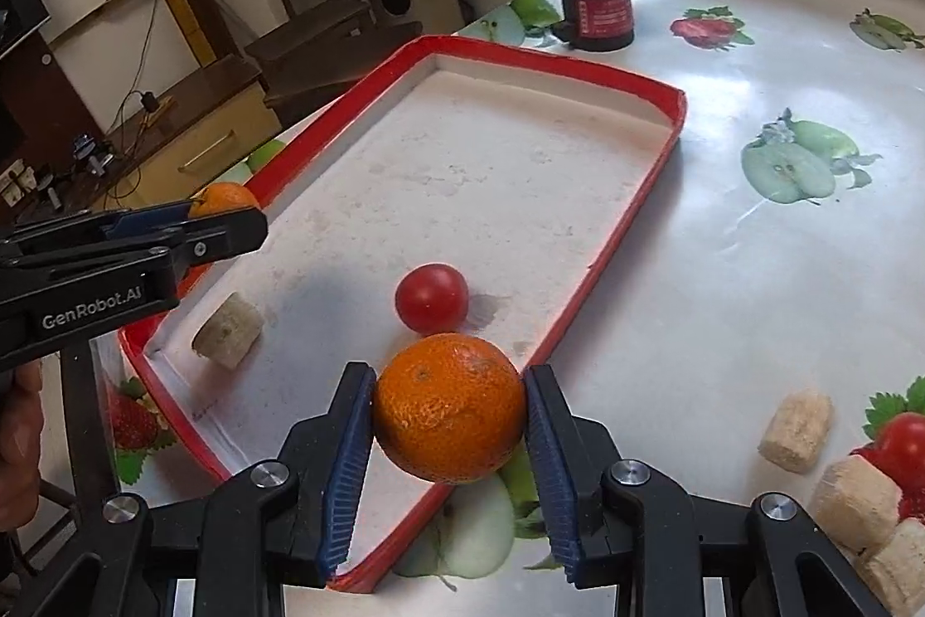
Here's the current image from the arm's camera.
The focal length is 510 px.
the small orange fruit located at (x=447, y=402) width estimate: 33 mm
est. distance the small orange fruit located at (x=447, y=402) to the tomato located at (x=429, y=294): 116 mm
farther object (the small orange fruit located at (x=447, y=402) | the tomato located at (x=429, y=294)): The tomato
